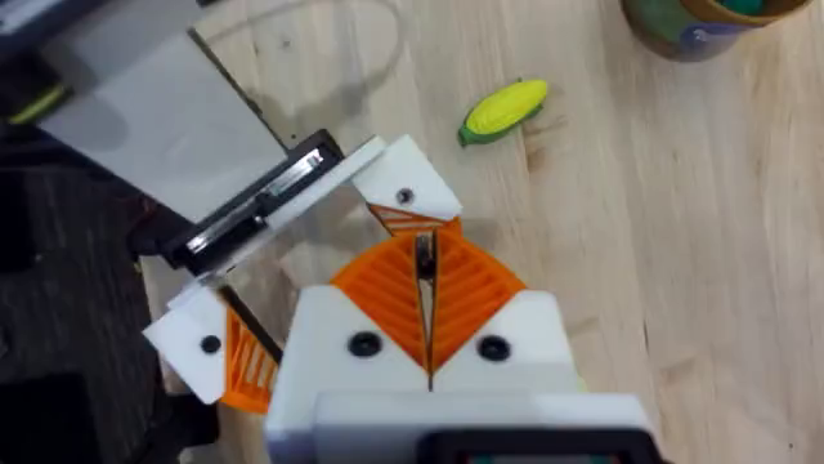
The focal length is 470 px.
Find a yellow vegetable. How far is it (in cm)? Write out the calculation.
Pixel: (505, 108)
Opposite edges: (457, 137), (546, 87)
Span in pixels = sqrt((546 - 457)^2 + (137 - 87)^2) = 102 px
Real span ≈ 9.0 cm
Depth = focal length * real span / span in pixels = 470 * 9.0 / 102 = 41.5 cm
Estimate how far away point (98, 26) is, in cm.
13.4
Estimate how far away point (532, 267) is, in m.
0.446
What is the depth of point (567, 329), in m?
0.450
